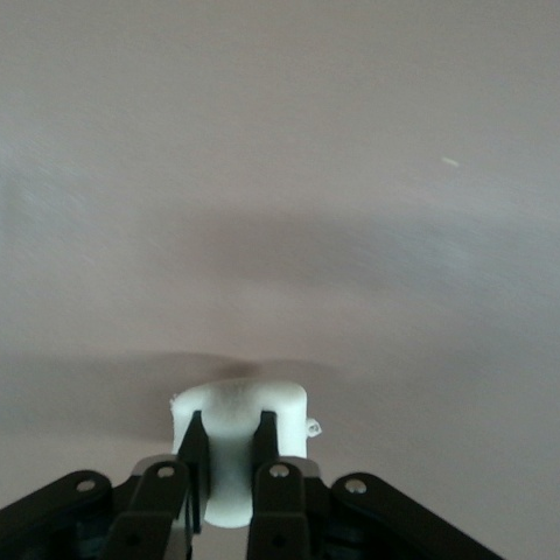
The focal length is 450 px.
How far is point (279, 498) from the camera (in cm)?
10.6
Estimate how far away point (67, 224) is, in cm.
18.8
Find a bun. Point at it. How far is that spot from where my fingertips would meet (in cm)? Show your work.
Where the fingertips would meet: at (233, 456), depth ≈ 16.4 cm
Bun: at (235, 410), depth ≈ 14.9 cm
Ahead = object depth − fingertip depth = 14.9 − 16.4 = -1.5 cm
Right of the fingertips ≈ 0.2 cm
Down from the fingertips ≈ -2.1 cm
Distance = √(ahead² + right² + down²) = √((-1.5)² + 0.2² + (-2.1)²) = 2.6 cm
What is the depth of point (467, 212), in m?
0.21
